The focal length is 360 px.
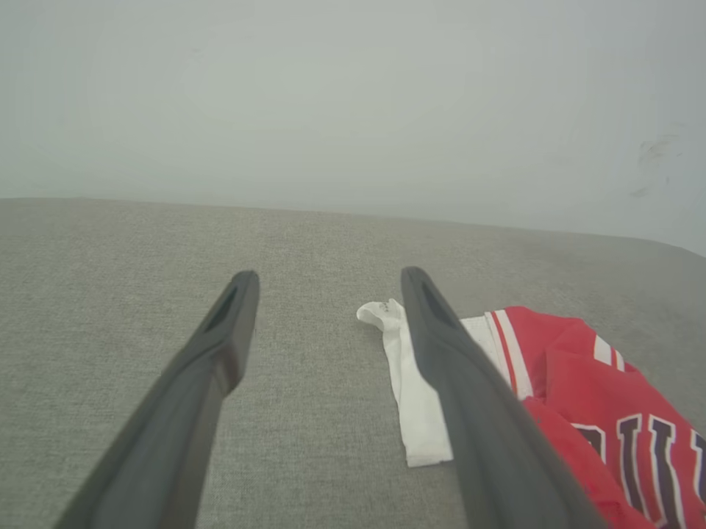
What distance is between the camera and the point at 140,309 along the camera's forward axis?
271mm

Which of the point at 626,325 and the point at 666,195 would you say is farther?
the point at 666,195

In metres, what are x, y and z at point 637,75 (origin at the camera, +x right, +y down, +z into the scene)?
(0.495, -0.329, 0.600)

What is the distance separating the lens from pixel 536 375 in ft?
0.845

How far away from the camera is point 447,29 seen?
52.7 centimetres

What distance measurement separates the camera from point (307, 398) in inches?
9.08

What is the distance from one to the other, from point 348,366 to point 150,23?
0.537 m

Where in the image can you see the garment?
(614, 396)

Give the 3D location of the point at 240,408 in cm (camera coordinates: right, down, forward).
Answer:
(-6.8, 8.7, 21.9)

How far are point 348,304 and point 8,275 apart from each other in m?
0.283

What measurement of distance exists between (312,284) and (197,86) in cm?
40.1

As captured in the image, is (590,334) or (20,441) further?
(590,334)

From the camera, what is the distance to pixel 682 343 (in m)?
0.336

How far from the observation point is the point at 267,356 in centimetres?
25.2

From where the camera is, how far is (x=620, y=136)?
660mm

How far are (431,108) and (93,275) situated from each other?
52.8 cm

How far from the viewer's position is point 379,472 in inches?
7.98

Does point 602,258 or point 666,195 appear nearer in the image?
point 602,258
